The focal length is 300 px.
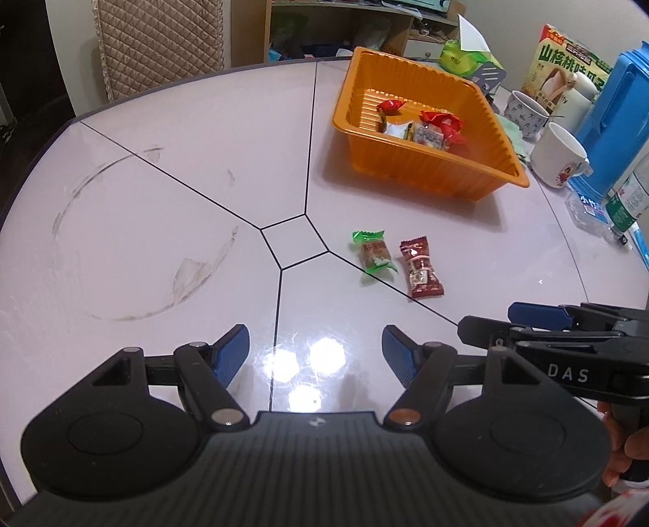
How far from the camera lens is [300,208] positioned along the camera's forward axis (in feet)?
0.926

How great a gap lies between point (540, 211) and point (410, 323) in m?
0.291

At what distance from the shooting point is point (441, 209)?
30.7 centimetres

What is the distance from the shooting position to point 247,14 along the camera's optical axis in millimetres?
782

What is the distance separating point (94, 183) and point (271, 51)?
0.882 m

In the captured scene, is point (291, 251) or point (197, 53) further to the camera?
point (197, 53)

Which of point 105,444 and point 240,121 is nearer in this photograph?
point 105,444

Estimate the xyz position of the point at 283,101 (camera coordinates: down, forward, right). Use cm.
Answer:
(-22.0, 38.8, -4.7)

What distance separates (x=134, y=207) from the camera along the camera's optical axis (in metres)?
0.260

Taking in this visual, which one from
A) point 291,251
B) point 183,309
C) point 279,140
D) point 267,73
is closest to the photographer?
point 183,309

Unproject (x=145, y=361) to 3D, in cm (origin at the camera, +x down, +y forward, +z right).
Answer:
(3.5, 8.5, -5.7)

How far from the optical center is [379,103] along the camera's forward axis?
38.5 centimetres

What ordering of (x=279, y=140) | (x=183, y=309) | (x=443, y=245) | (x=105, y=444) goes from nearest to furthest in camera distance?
(x=105, y=444)
(x=183, y=309)
(x=443, y=245)
(x=279, y=140)

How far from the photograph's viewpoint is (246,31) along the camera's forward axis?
2.745 ft

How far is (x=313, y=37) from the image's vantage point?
44.74 inches

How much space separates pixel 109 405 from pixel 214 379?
31mm

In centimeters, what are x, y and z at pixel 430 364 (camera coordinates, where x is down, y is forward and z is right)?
(3.3, 8.4, 3.5)

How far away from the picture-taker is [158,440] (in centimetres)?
4.7

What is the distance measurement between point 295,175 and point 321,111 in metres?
0.141

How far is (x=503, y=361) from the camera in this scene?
0.080 metres

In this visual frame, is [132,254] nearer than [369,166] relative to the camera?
Yes

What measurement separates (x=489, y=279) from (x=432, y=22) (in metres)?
1.339

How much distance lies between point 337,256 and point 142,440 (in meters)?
0.222
